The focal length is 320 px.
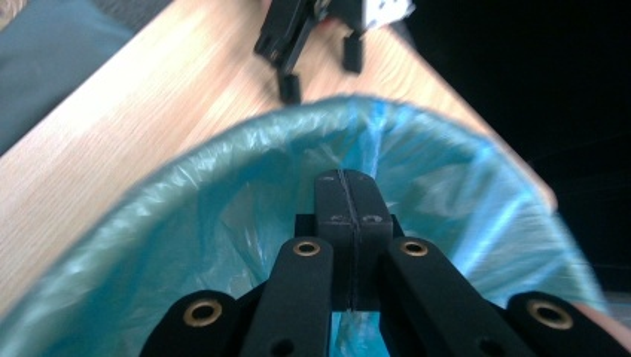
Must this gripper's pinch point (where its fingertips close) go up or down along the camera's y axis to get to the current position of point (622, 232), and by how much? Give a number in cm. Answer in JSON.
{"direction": "down", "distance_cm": 18.5}

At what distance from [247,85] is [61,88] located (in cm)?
16.9

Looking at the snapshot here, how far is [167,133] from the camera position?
0.262m

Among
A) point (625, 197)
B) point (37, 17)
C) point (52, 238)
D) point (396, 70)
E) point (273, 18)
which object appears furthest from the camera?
point (625, 197)

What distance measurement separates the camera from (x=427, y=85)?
0.440 meters

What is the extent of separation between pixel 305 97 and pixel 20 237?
0.254 meters

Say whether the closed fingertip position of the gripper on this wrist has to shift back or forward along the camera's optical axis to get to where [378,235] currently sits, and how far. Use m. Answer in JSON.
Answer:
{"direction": "back", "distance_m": 0.028}

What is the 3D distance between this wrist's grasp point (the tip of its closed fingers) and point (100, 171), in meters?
0.204

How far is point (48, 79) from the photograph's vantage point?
11.43 inches

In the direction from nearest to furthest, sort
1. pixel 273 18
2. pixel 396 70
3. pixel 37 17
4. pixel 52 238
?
pixel 52 238 < pixel 273 18 < pixel 37 17 < pixel 396 70

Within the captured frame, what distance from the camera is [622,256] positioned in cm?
109.7

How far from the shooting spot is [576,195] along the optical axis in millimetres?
1313

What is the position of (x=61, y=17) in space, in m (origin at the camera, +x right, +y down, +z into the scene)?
(-0.241, -0.154, 0.306)

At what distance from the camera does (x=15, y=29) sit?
286mm

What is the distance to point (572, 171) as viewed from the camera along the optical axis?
4.381 feet

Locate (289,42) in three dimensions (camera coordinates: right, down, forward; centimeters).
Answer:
(-2.0, -10.9, 25.8)

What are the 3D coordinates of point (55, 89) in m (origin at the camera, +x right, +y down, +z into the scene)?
(-0.235, -0.080, 0.292)

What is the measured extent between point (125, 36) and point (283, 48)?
199 millimetres

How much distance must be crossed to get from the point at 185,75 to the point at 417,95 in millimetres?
288

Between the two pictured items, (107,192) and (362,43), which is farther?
(362,43)

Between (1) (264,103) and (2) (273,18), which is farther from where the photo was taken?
(1) (264,103)

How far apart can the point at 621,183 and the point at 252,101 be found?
4.870 feet

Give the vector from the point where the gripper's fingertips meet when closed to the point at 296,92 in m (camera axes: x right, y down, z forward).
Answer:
(-0.024, -0.082, 0.174)

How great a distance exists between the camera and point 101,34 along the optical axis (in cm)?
32.3

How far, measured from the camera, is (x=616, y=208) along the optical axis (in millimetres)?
1175

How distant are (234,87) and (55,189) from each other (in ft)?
0.525

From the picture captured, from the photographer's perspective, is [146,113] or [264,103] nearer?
[146,113]
